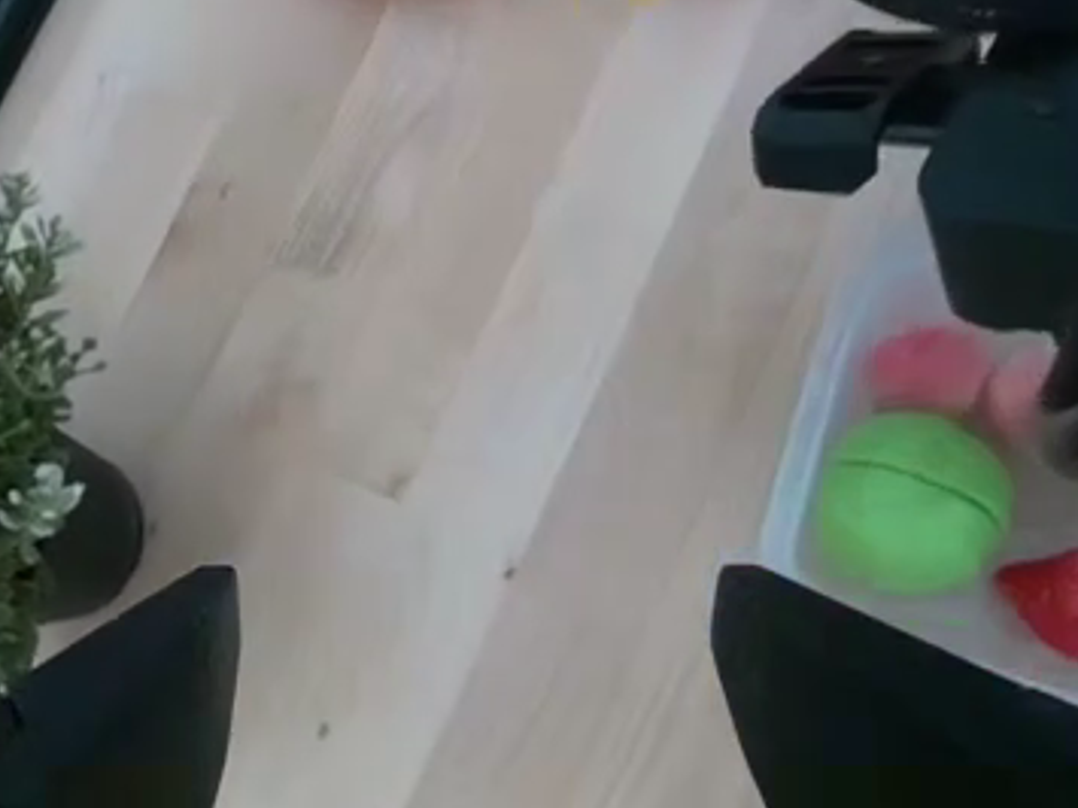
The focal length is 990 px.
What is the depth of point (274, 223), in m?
0.389
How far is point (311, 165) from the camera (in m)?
0.390
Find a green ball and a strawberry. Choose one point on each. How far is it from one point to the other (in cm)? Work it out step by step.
Green ball: pixel (915, 484), depth ≈ 26.5 cm
Strawberry: pixel (1076, 590), depth ≈ 25.9 cm
Difference across the image ≈ 4.9 cm
Depth difference = 26.5 − 25.9 = 0.6 cm
Distance = √(difference across the image² + depth difference²) = √(4.9² + 0.6²) = 4.9 cm
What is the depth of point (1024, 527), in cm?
29.0
